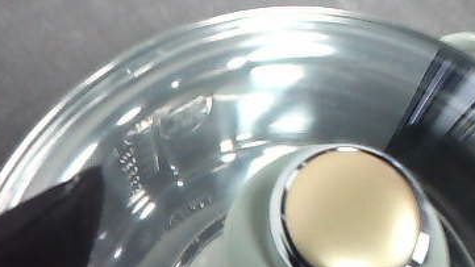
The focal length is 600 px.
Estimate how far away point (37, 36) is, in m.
0.43
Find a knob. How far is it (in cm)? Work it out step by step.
Position in the image: (353, 220)
Edge pixels: (225, 261), (448, 261)
Size in pixels = 448 - 225 = 223 px
True size ≈ 7.0 cm
Depth = focal length * true size / size in pixels = 600 * 7.0 / 223 = 18.8 cm
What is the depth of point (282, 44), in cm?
28.4
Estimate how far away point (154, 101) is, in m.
0.26
